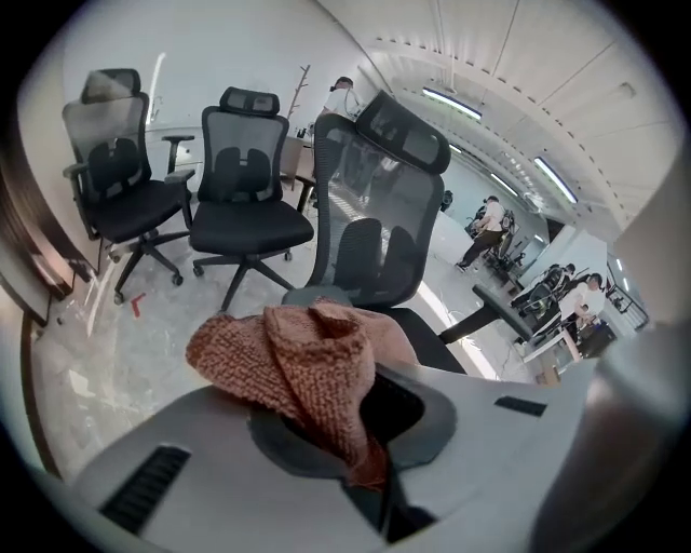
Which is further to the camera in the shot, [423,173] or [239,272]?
[239,272]

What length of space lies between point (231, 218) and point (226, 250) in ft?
0.669

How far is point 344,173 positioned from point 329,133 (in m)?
0.115

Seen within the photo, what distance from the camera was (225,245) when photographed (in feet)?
1.635

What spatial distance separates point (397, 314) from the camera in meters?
0.613

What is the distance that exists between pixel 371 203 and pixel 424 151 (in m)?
0.282

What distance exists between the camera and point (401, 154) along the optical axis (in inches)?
17.24

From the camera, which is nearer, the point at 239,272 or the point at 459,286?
the point at 239,272

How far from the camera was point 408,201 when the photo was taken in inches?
19.99

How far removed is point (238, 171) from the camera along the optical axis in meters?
0.738

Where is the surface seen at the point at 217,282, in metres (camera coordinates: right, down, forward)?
(-0.795, 0.040, 0.859)

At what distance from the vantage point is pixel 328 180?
38.1cm

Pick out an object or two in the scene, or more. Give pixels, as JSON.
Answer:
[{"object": "knitted brown cloth", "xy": [298, 361]}]

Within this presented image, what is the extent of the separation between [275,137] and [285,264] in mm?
881

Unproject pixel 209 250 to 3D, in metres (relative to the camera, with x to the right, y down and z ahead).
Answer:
(-0.481, -0.092, 0.477)

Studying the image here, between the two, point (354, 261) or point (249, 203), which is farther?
point (249, 203)

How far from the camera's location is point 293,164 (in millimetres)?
2089

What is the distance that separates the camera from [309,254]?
4.598ft
